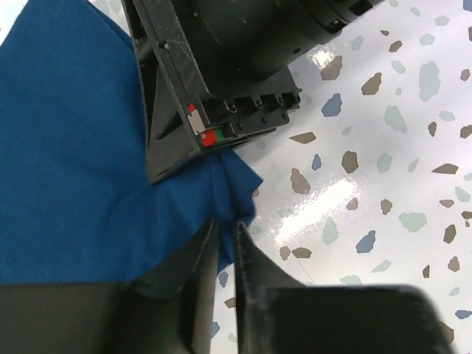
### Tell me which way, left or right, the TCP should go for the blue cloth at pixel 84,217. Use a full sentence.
The lateral correction needed for the blue cloth at pixel 84,217 is to the left.

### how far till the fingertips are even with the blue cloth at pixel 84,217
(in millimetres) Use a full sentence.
To be level with the blue cloth at pixel 84,217, the gripper must still advance 27 mm.

